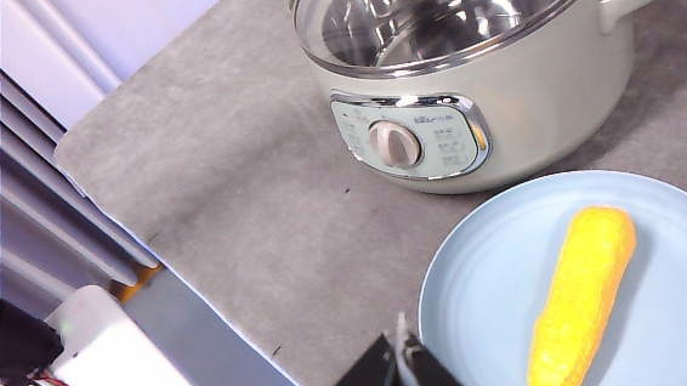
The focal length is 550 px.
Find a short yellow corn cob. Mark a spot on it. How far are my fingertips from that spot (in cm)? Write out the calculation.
Where the fingertips would meet: at (397, 345), depth ≈ 13.4 cm
Short yellow corn cob: at (600, 242), depth ≈ 33.0 cm
Forward = object depth - fingertip depth = 33.0 - 13.4 = 19.6 cm
Right of the fingertips ≈ 12.2 cm
Down from the fingertips ≈ -2.4 cm
Straight-line distance = sqrt(forward^2 + right^2 + down^2) = sqrt(19.6^2 + 12.2^2 + (-2.4)^2) = 23.2 cm
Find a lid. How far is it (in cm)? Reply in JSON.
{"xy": [390, 13], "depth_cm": 48.1}
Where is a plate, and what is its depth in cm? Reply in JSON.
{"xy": [675, 365], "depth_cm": 31.0}
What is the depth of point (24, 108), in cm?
125.3
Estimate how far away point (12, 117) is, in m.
1.241
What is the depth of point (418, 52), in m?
0.492
